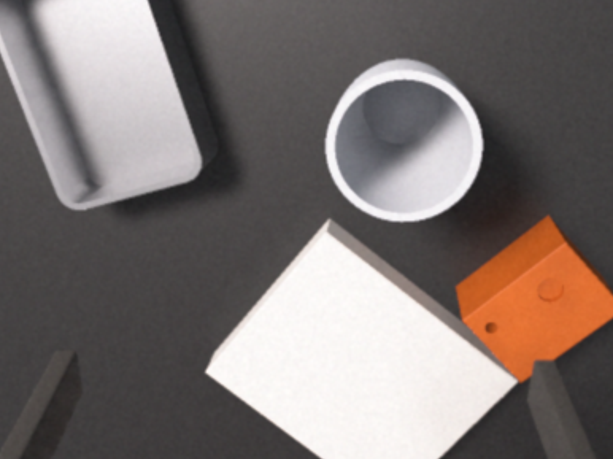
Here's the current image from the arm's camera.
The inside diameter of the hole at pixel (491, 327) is 6 millimeters.
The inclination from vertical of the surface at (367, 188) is 1 degree.
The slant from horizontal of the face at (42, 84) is 90 degrees.
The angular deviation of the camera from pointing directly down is 21 degrees.
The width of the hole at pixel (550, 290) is 12 millimeters.
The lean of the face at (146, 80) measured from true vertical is 90 degrees.
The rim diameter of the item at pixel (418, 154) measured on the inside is 53 millimeters.
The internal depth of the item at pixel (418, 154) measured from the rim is 88 millimeters.
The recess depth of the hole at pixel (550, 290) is 4 millimeters.
